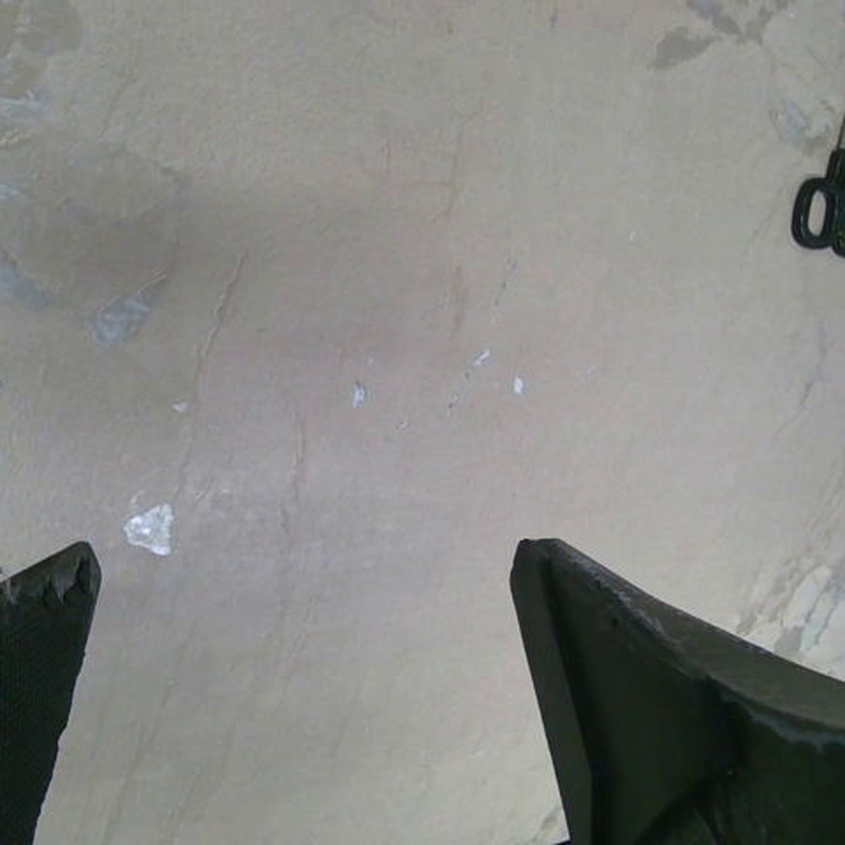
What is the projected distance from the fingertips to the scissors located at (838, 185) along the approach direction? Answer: about 24.9 centimeters
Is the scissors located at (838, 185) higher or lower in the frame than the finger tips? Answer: higher
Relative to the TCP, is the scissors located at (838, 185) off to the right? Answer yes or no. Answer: yes
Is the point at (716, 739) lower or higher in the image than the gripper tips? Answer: lower
